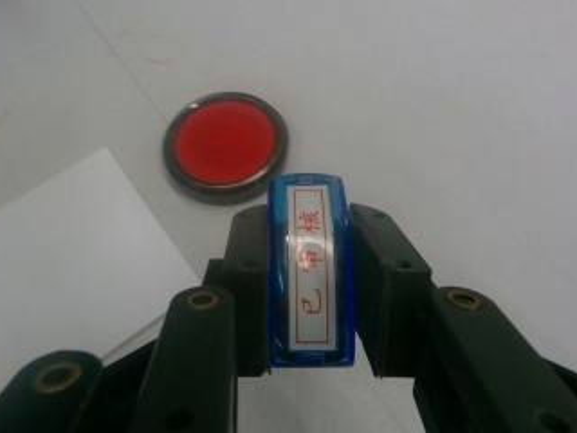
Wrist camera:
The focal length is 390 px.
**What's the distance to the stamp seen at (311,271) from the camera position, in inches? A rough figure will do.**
3

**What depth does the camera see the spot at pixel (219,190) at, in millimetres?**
200

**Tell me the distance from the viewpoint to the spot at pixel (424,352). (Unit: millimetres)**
74

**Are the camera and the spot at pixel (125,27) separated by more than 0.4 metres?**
nope

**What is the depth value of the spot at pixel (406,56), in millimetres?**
257

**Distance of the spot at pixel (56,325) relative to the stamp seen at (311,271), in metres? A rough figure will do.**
0.16

